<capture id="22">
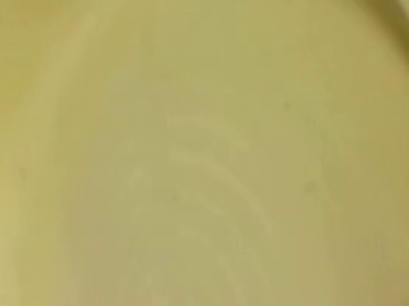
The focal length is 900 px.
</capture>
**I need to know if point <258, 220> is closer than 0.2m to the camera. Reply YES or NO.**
YES

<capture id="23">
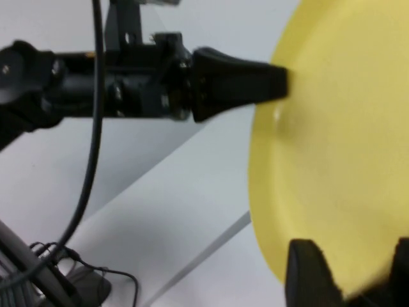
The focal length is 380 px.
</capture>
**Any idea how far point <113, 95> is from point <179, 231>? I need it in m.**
Measured in 3D, the distance from point <113, 95> to point <179, 231> is 0.546m.

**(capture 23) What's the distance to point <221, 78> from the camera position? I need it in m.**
The estimated depth of point <221, 78> from the camera is 0.299m.

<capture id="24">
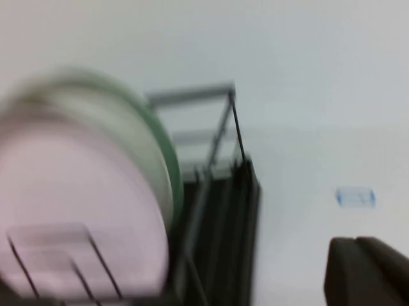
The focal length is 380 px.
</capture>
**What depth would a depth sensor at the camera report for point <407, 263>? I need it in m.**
Point <407, 263> lies at roughly 0.095m from the camera.

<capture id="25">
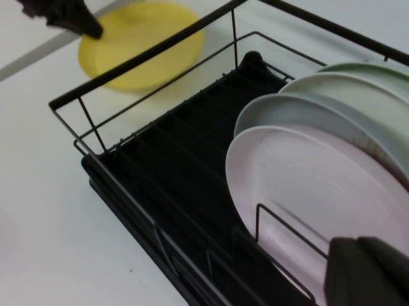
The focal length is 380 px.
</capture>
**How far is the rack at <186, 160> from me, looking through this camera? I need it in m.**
Seen from the camera, the rack at <186, 160> lies at a depth of 0.444m.

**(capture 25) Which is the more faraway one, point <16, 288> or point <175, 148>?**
Between point <16, 288> and point <175, 148>, the more distant from the lens is point <175, 148>.

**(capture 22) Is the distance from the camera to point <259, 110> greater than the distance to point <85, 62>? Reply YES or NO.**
NO

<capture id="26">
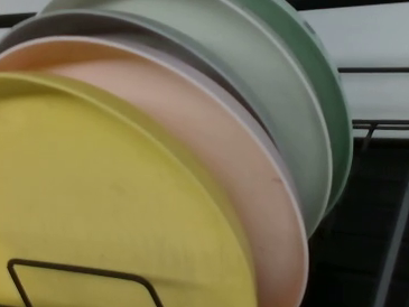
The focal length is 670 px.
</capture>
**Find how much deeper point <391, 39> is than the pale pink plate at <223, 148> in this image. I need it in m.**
From the camera, point <391, 39> is more distant than the pale pink plate at <223, 148> by 0.283m.

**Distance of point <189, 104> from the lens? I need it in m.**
Measured from the camera, point <189, 104> is 0.280m away.

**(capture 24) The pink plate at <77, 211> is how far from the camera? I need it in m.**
The distance from the camera to the pink plate at <77, 211> is 0.342m.

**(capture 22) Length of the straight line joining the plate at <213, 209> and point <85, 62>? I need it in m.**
Between the plate at <213, 209> and point <85, 62>, the distance is 0.055m.

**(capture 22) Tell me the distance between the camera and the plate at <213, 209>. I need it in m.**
The distance from the camera to the plate at <213, 209> is 0.184m.

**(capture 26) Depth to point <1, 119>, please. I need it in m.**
From where the picture was taken, point <1, 119> is about 0.294m away.

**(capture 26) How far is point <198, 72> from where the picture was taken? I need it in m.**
The scene depth at point <198, 72> is 0.282m.

